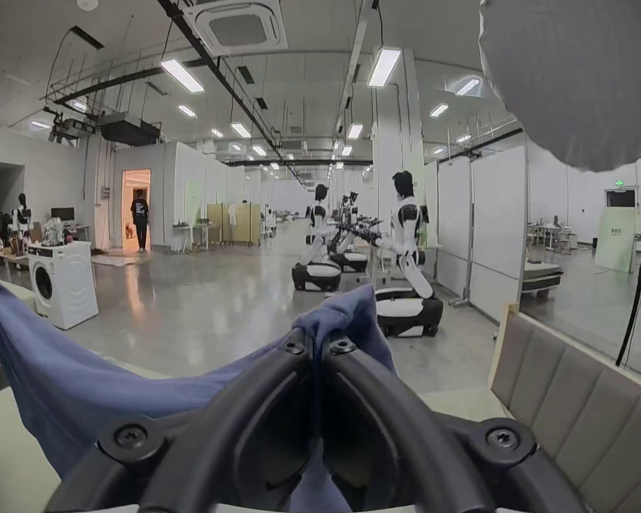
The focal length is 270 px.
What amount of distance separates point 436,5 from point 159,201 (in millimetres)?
8002

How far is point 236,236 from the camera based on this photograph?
7.737 meters

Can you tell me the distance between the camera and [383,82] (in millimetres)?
3786

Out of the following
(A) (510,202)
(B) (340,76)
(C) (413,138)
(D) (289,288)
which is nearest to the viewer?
(A) (510,202)

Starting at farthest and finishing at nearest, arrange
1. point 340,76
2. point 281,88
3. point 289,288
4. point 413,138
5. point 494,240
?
1. point 281,88
2. point 340,76
3. point 413,138
4. point 289,288
5. point 494,240

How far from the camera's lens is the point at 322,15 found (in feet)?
12.147

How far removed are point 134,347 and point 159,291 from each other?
1799 mm

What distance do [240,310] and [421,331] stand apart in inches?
81.28

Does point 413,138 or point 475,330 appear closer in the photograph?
point 475,330

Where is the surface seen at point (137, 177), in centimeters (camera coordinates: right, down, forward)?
(-539.9, -214.6, 631.1)

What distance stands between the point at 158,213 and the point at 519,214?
7651 millimetres

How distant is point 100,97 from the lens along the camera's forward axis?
15.089ft

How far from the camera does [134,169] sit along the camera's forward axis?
6.111 meters

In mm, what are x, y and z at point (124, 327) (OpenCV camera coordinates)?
(-2038, 817, 2245)

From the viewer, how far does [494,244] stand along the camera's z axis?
2433mm

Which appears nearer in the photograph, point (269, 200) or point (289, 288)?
point (289, 288)

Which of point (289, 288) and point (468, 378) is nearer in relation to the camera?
point (468, 378)

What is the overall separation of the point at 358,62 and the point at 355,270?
5.110m

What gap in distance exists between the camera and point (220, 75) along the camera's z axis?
3.762 metres

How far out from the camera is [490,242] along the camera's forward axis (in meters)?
2.500

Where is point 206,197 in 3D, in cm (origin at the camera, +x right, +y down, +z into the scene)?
(-363.7, -179.0, 775.7)

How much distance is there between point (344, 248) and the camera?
198.35 inches

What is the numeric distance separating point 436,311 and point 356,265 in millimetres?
2565
